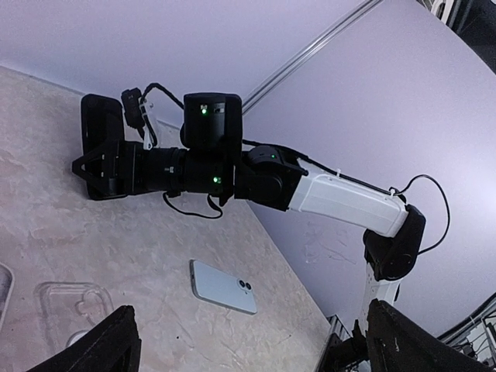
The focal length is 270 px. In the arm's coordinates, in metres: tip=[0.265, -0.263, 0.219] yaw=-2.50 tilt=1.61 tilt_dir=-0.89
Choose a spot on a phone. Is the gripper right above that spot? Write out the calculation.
Phone: pixel (215, 287)
Where the gripper would land: below the picture
Error right in the picture ≈ 0.130 m
Error up in the picture ≈ 0.263 m
Picture right, in the arm's axes = (cos(yaw), sin(yaw)) = (cos(-2.50), sin(-2.50)) = (-0.801, -0.598)
Picture up, in the arm's axes = (-sin(yaw), cos(yaw)) = (0.598, -0.801)
Move = error right × picture right + error up × picture up = 0.130 × (-0.801, -0.598) + 0.263 × (0.598, -0.801) = (0.053, -0.288) m
Goal = tip + move = (0.265, -0.263) + (0.053, -0.288) = (0.318, -0.551) m
Length of the move = √(0.053² + (-0.288)²) = 0.293 m
Lined up (within 0.02 m)? 0.293 ≥ 0.02, so no
